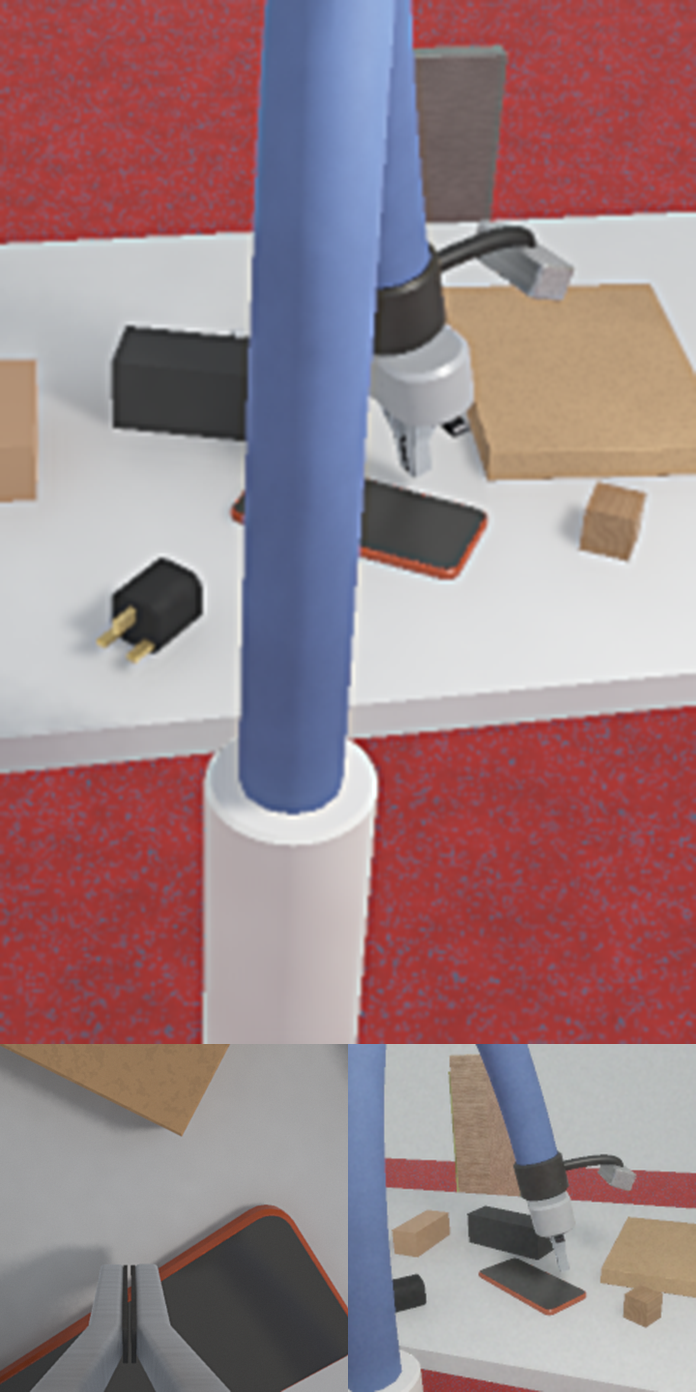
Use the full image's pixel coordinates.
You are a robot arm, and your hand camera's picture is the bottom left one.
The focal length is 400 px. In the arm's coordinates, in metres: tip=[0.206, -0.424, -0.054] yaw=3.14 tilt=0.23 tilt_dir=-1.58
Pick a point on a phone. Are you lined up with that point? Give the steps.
Phone: at (230, 1313)
Going straight down, the gripper lands at: (129, 1257)
Gap right in the image ≈ 0.038 m
Gap up in the image ≈ -0.020 m
Image right, in the arm's axes = (cos(yaw), sin(yaw)) = (cos(3.14), sin(3.14)) = (-1.000, 0.002)
Image up, in the arm's axes = (-sin(yaw), cos(yaw)) = (-0.002, -1.000)
Move = gap right × image right + gap up × image up = 0.038 × (-1.000, 0.002) + (-0.020) × (-0.002, -1.000) = (-0.038, 0.020) m
Target = tip + move = (0.206, -0.424) + (-0.038, 0.020) = (0.168, -0.404) m
Length of the move = √((-0.038)² + 0.020²) = 0.043 m
Lined up (within 0.02 m)? 0.043 ≥ 0.02, so no
